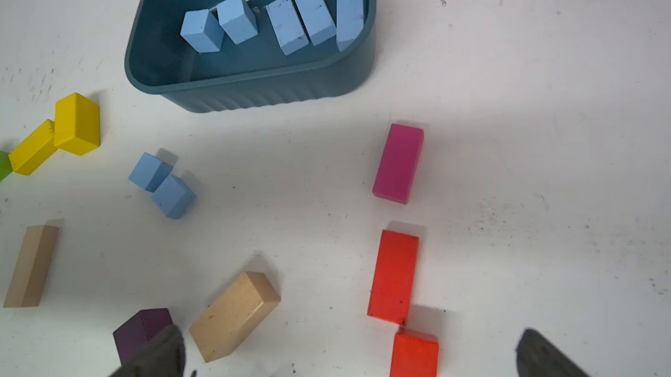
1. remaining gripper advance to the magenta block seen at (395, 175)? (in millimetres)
Around 169 millimetres forward.
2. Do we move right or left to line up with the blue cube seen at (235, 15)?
Pretty sure it's left.
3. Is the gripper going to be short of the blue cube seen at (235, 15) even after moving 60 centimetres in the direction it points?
No
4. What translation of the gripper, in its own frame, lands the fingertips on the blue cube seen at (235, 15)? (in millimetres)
The TCP reaches the blue cube seen at (235, 15) after a tool-frame translation of 127 millimetres left, 72 millimetres up and 307 millimetres forward.
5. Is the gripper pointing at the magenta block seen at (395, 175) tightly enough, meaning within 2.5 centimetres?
No
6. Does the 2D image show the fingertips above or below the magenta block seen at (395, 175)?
The fingertips appear below the magenta block seen at (395, 175) in the 2D image.
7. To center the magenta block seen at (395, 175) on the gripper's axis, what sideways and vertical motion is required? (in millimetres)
The gripper should go 35 millimetres right and 35 millimetres down.
